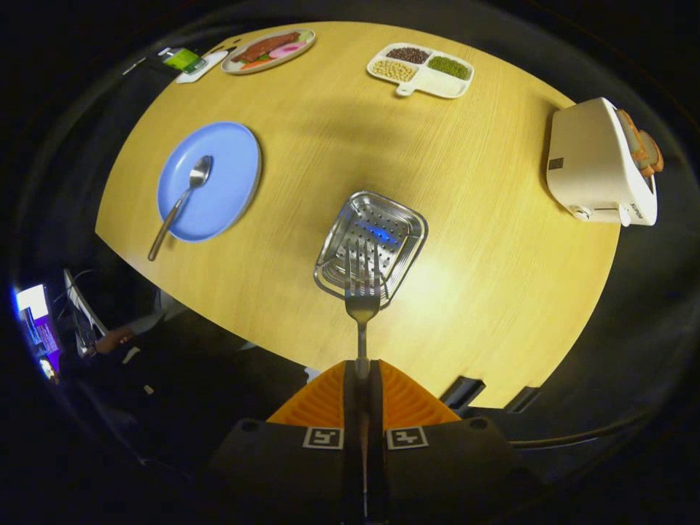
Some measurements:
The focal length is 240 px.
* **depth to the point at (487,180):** 0.26 meters
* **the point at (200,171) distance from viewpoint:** 0.29 meters
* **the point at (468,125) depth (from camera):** 0.25 meters
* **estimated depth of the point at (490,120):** 0.25 meters
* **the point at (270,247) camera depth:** 0.30 meters
